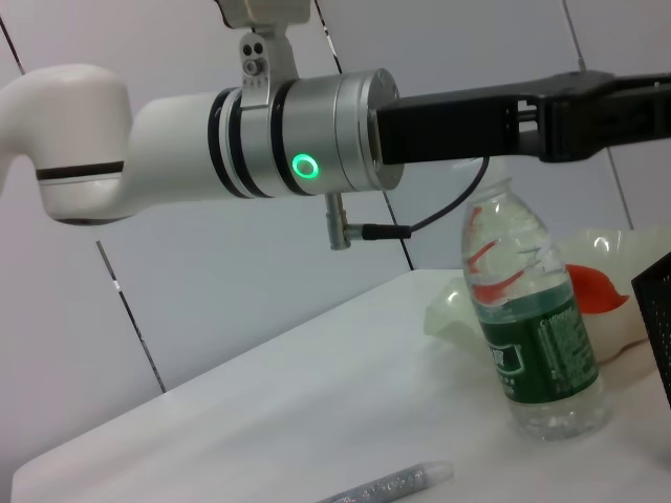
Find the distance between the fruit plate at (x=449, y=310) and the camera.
~56.1 cm
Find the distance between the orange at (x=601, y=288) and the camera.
~46.9 cm
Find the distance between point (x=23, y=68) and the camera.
~78.0 cm
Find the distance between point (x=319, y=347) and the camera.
~76.0 cm
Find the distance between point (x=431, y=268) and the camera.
~93.0 cm
